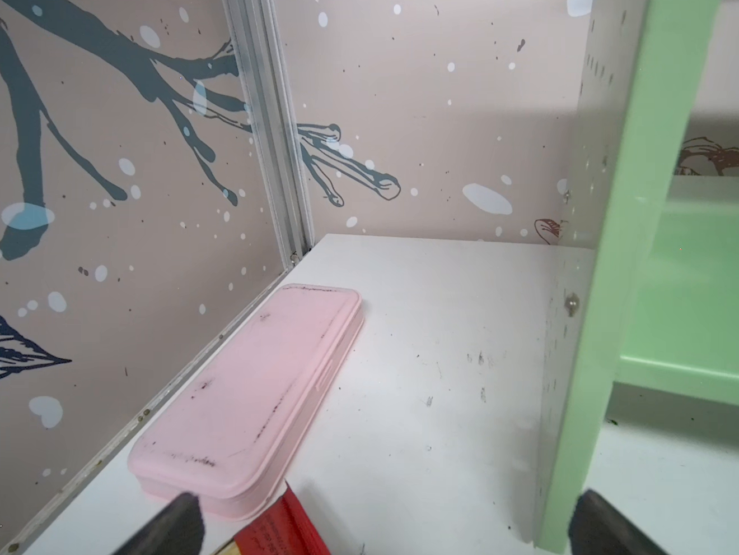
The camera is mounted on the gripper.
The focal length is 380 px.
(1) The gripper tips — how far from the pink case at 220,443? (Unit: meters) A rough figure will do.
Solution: 0.17 m
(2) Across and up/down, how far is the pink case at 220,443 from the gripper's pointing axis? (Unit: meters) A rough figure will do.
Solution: 0.10 m to the left, then 0.09 m down
